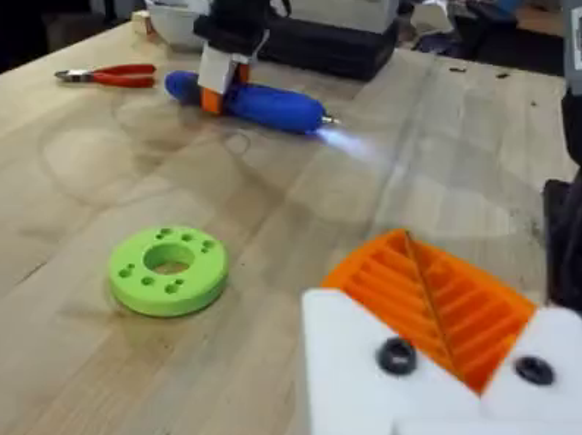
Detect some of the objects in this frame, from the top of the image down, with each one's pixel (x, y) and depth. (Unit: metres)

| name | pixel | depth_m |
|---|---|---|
| small wooden block | [141, 18] | 0.892 |
| black case | [356, 54] | 0.768 |
| red-handled pliers | [123, 75] | 0.731 |
| green plastic ring | [135, 284] | 0.379 |

